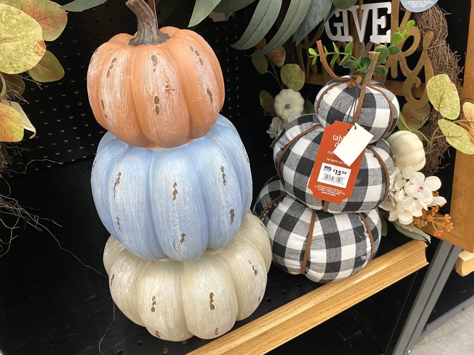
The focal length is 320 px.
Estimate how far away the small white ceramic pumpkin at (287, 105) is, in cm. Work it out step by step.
Edge pixels: (286, 88), (286, 123)
Real size: about 8.5 cm
Size in the image = 123 - 88 = 35 px
Distance from the camera = focal length * real size / size in the image = 320 * 8.5 / 35 = 77.7 cm
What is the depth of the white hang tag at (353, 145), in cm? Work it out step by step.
Edge pixels: (365, 129), (341, 160)
Real size: about 6.2 cm
Size in the image = sqrt((365 - 341)^2 + (160 - 129)^2) = 39 px
Distance from the camera = focal length * real size / size in the image = 320 * 6.2 / 39 = 50.9 cm
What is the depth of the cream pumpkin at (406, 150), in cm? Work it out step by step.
Edge pixels: (402, 130), (402, 170)
Real size: about 7.4 cm
Size in the image = 170 - 130 = 40 px
Distance from the camera = focal length * real size / size in the image = 320 * 7.4 / 40 = 59.2 cm
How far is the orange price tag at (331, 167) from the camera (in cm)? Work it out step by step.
Edge pixels: (348, 123), (325, 201)
Real size: about 13.6 cm
Size in the image = sqrt((348 - 325)^2 + (201 - 123)^2) = 81 px
Distance from the camera = focal length * real size / size in the image = 320 * 13.6 / 81 = 53.7 cm
